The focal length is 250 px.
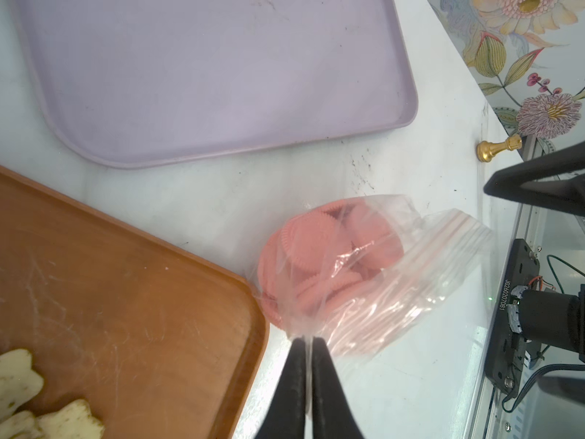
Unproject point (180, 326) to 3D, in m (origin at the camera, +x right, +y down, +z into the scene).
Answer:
(-0.069, 0.062, 0.160)

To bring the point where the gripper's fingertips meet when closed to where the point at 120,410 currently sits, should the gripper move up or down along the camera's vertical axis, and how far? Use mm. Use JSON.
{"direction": "down", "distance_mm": 50}

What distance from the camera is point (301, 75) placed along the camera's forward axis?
0.212 metres

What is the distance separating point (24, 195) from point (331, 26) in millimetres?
256

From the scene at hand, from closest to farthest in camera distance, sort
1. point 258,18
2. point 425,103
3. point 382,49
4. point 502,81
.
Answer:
point 258,18 < point 382,49 < point 425,103 < point 502,81

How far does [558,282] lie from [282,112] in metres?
0.553

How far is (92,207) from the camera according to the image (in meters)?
0.140

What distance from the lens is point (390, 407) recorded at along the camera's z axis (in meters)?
0.228

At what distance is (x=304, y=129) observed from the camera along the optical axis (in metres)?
0.209

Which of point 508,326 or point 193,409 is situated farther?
point 508,326

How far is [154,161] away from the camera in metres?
0.157

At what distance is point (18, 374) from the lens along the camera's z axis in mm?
126

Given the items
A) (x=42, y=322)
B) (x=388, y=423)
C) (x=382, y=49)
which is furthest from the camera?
(x=382, y=49)

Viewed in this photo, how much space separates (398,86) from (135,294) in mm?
299

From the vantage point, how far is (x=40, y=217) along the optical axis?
13.7 cm

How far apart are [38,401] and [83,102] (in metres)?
0.147

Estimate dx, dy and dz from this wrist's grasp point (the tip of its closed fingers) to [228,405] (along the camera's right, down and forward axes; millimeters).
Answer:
(-48, 65, 71)

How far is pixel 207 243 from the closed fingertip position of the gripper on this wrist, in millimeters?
105

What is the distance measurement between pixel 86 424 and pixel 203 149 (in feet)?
0.501

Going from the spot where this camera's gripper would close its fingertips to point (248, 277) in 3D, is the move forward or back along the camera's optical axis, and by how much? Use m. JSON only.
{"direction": "forward", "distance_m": 0.085}

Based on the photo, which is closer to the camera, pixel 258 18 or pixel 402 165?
pixel 258 18

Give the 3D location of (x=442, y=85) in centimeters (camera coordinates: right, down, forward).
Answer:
(19.9, -16.6, 30.8)

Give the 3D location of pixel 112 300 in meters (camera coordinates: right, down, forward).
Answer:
(-0.100, 0.042, 0.147)

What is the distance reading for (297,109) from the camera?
208 mm

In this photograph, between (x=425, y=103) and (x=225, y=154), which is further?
(x=425, y=103)

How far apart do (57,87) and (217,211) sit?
0.104m

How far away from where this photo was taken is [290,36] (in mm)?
210
